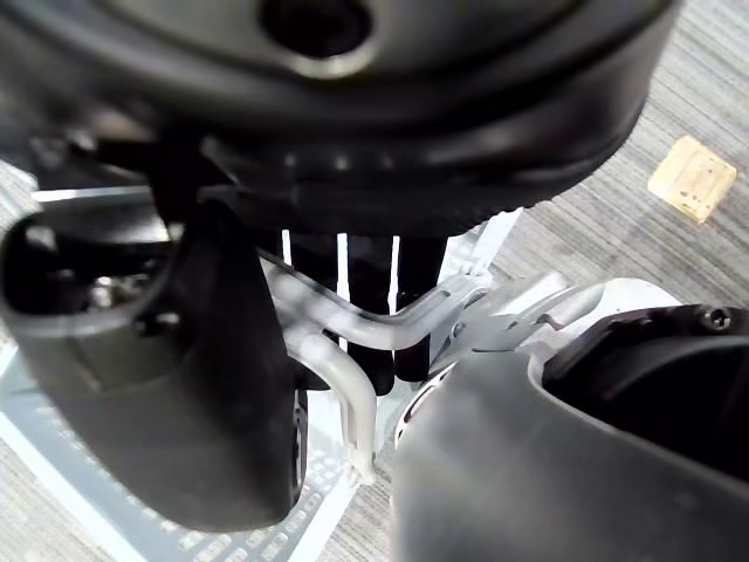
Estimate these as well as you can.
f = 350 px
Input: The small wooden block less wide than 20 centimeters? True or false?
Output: true
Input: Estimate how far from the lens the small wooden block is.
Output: about 58.3 centimeters
